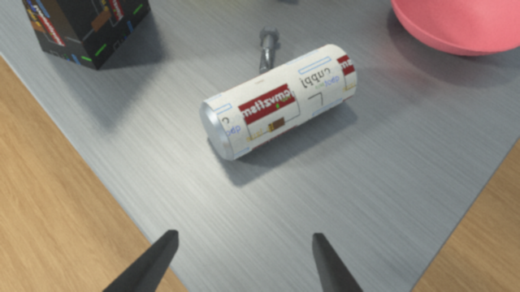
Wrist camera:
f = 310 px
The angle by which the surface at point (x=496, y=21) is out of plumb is 52°.
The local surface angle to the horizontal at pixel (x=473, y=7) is 32°.
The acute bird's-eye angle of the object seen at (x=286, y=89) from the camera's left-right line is 32°.
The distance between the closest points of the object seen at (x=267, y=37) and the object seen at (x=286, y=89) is 2 cm.
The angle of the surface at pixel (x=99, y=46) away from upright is 0°.
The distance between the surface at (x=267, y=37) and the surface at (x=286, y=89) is 10 cm.
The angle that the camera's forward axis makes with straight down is 29°.
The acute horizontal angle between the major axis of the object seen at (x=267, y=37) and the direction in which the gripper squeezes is 86°.
